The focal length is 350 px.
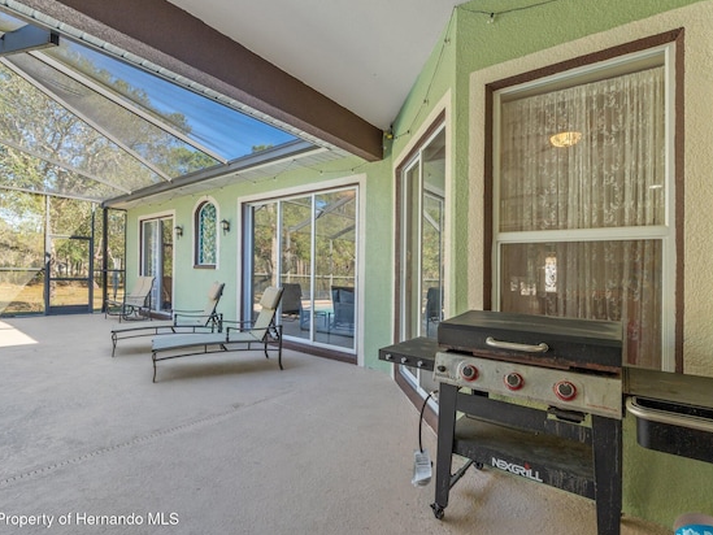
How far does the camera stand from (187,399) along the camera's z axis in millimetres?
3309

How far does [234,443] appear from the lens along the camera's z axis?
2.49 meters

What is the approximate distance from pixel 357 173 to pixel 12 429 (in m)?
4.10

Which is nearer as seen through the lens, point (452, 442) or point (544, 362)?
point (544, 362)

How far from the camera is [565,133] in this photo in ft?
6.75

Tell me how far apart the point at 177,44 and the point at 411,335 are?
10.4ft

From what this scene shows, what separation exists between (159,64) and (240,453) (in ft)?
8.79

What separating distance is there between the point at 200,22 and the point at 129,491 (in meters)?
2.95

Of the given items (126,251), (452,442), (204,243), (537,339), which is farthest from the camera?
(126,251)

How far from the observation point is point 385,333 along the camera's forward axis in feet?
14.1

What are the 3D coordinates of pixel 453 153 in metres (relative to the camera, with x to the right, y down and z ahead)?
(0.64, -0.75, 2.33)

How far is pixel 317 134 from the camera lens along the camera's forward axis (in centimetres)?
353

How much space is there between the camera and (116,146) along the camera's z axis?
19.8 ft

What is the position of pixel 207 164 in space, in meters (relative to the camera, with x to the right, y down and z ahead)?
(-2.51, -1.74, 5.96)

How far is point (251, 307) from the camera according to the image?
630cm

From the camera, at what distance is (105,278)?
30.7ft

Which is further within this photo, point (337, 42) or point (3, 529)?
point (337, 42)

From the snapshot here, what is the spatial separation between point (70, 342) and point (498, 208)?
22.1 feet

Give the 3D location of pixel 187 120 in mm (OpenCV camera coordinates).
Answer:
(-2229, -1945, 4677)

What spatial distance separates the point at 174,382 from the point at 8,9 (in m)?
3.22

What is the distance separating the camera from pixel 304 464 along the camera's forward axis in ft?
7.34

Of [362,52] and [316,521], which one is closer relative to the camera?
[316,521]

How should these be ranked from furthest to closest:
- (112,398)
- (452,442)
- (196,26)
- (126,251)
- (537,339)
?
(126,251) → (112,398) → (196,26) → (452,442) → (537,339)
